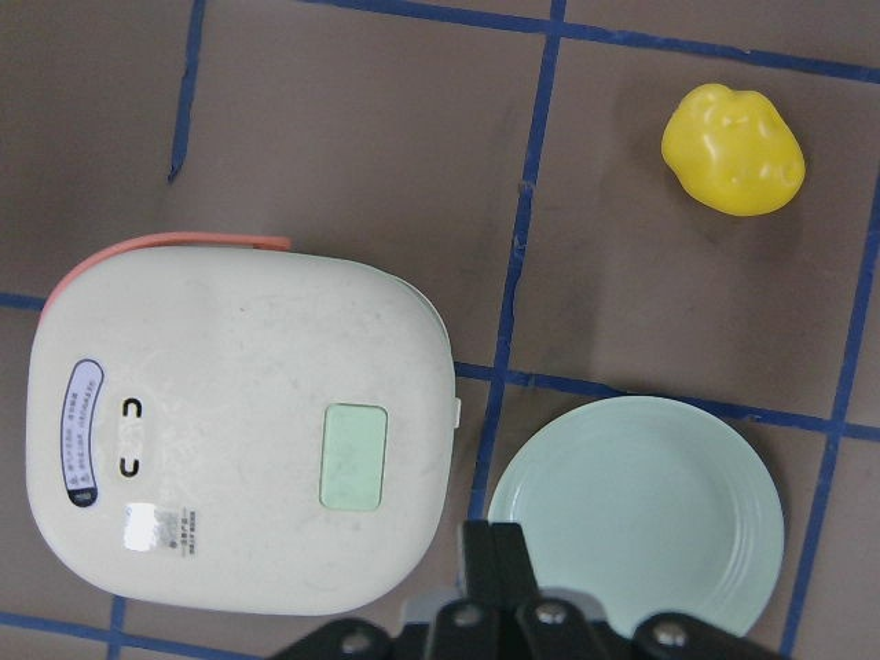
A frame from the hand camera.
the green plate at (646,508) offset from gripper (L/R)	128 millimetres to the right.
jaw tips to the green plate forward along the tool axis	273 millimetres.
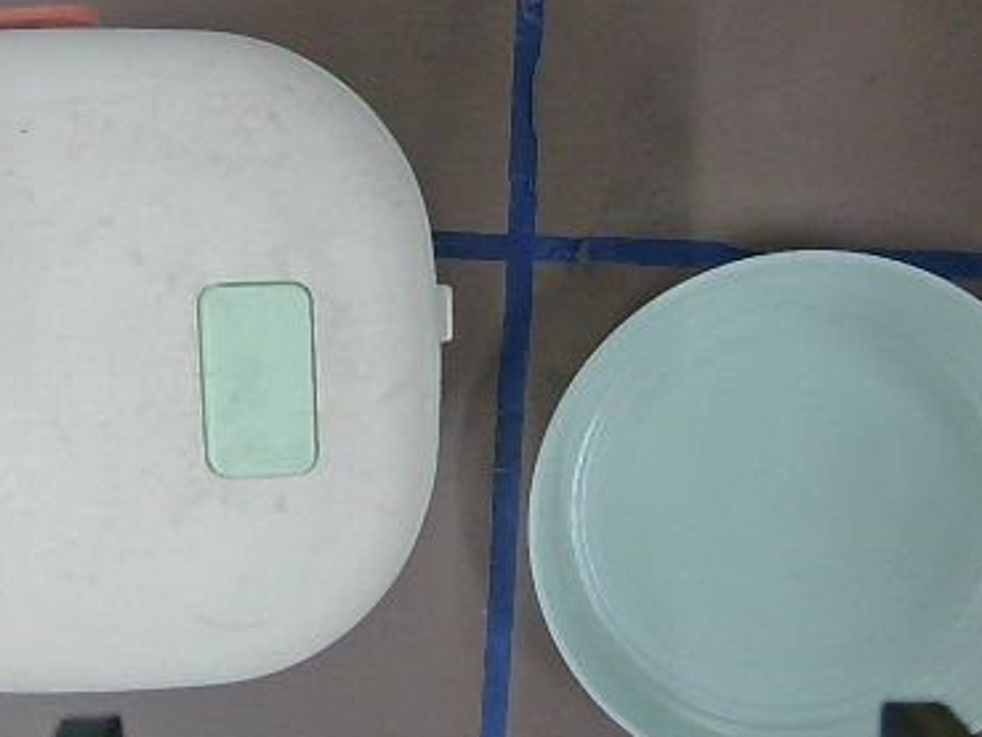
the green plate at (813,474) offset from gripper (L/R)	139 millimetres to the right.
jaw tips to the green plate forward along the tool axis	294 millimetres.
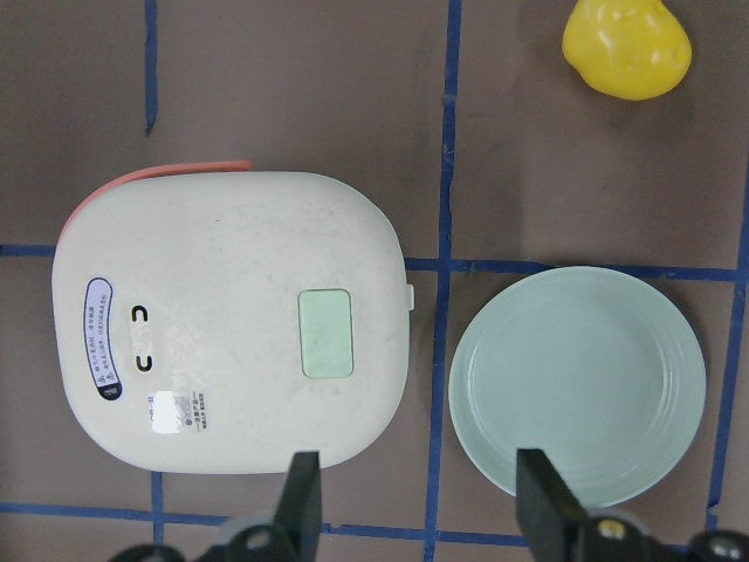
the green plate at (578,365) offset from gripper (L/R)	150 millimetres to the right.
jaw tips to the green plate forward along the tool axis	278 millimetres.
